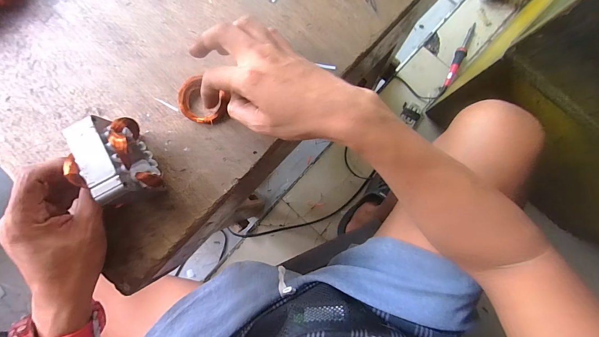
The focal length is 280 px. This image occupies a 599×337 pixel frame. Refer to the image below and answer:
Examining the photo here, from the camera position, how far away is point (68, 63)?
0.32m

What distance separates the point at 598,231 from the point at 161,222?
105.3cm

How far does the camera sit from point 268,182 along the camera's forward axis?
969 mm

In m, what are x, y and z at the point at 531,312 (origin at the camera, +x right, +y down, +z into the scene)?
(0.192, 0.120, 0.230)

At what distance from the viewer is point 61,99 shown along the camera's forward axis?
0.32m

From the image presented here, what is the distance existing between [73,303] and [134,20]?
303 mm

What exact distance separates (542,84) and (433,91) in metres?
0.36

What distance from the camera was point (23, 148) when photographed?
313 mm

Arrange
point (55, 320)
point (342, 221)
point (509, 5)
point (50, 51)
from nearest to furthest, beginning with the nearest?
point (55, 320) → point (50, 51) → point (342, 221) → point (509, 5)

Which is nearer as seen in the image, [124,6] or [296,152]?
[124,6]

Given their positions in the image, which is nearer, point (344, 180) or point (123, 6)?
point (123, 6)

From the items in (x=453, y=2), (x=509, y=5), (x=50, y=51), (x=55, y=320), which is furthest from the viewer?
(x=453, y=2)

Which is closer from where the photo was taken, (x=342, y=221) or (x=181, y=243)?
(x=181, y=243)

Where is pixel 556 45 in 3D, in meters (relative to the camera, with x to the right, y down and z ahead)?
(0.367, -0.176, 0.396)

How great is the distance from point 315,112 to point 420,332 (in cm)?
32.0

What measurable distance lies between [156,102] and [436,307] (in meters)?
0.42

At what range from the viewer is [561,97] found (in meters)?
0.45

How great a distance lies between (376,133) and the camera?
23.7 cm

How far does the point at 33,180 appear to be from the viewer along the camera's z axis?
22.7 centimetres

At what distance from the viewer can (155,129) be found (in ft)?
1.02

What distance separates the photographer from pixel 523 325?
0.23 m

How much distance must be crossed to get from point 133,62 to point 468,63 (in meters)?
0.87

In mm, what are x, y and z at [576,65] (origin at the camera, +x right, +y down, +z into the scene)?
(404, -151, 405)
